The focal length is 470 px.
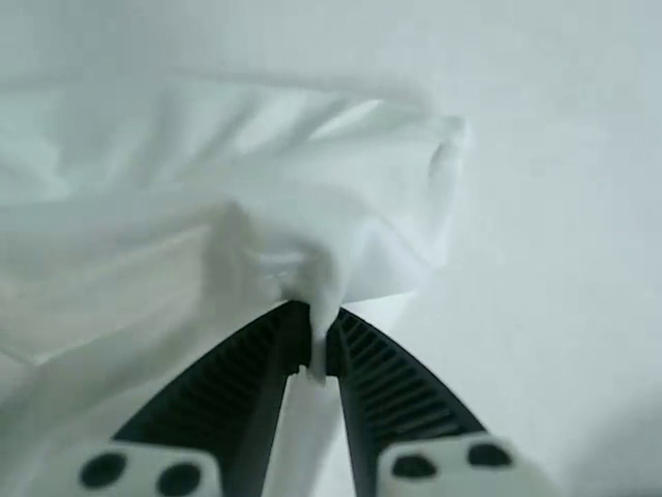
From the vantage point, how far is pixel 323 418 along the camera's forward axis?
13.8cm

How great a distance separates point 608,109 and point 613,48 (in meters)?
0.02

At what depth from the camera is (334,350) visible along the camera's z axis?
12.0 centimetres

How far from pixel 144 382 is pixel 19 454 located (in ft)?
0.12

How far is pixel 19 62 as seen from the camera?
0.13 meters

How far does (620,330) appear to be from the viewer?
16.2cm

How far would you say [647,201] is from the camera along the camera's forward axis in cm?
16.3

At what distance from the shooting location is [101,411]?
0.427 ft

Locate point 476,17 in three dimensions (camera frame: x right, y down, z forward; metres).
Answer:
(0.044, -0.074, 0.150)

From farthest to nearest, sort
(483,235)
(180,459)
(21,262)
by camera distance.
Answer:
(483,235) → (21,262) → (180,459)

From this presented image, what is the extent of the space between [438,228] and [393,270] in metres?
0.02

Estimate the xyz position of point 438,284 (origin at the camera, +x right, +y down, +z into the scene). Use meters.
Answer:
(0.031, 0.011, 0.150)

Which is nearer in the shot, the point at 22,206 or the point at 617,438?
the point at 22,206

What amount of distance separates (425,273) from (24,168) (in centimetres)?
11.8

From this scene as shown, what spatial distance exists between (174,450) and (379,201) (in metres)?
0.09

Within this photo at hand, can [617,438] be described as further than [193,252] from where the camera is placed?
Yes

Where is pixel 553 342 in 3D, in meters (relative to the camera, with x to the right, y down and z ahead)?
(0.072, 0.031, 0.157)

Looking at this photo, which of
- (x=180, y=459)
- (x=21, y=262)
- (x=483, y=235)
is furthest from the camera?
(x=483, y=235)

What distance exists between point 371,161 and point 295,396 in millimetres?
73

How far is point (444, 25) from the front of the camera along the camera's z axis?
14.9 cm

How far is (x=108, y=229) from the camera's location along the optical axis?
12.6 cm

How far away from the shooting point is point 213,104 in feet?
0.44

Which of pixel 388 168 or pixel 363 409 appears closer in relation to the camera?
pixel 363 409
